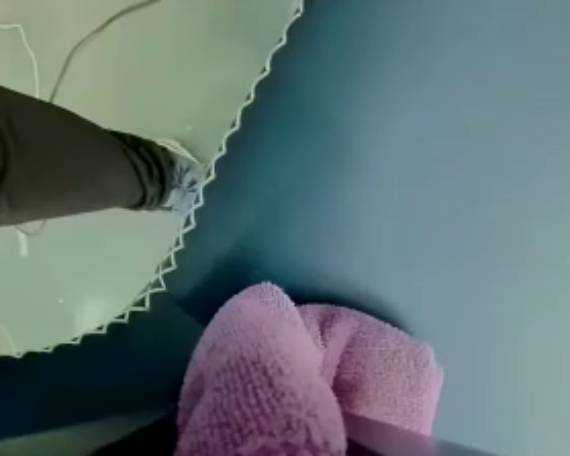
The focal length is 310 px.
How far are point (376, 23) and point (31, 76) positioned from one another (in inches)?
39.48

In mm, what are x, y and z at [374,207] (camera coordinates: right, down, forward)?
(29, -7, 99)

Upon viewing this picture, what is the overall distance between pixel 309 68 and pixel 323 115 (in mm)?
18

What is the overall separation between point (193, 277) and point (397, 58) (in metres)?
0.111

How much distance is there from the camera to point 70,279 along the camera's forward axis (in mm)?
754

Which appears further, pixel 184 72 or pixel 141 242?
pixel 141 242

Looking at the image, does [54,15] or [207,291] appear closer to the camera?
[207,291]

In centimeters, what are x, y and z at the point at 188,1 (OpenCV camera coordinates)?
(-17.3, -44.7, 51.1)

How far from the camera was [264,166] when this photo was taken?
109mm

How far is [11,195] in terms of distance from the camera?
25.7 cm

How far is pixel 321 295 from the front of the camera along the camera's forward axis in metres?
0.111

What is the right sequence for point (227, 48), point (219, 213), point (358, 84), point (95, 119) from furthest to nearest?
point (95, 119), point (227, 48), point (219, 213), point (358, 84)

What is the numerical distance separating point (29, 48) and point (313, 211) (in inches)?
41.35

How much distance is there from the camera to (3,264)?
84.7cm

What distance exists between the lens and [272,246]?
11.1cm

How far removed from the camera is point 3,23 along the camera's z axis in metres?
0.655

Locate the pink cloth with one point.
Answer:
(266, 365)

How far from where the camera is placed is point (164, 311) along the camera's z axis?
123 millimetres
